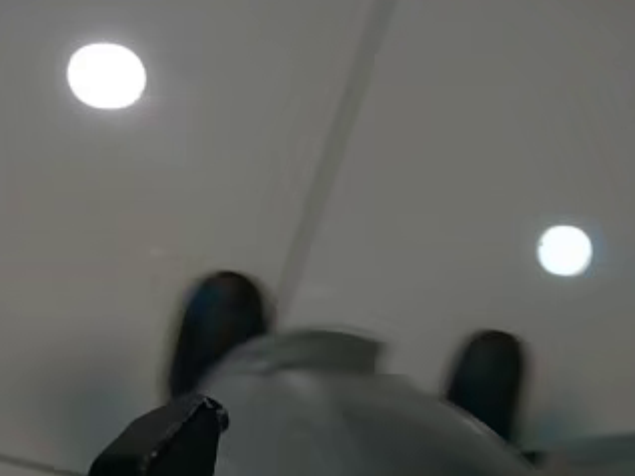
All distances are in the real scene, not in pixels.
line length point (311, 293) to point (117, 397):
164 mm
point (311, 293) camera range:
636 mm
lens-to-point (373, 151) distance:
649 mm
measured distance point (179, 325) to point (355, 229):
154 mm
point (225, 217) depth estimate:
623 mm
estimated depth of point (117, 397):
605 mm
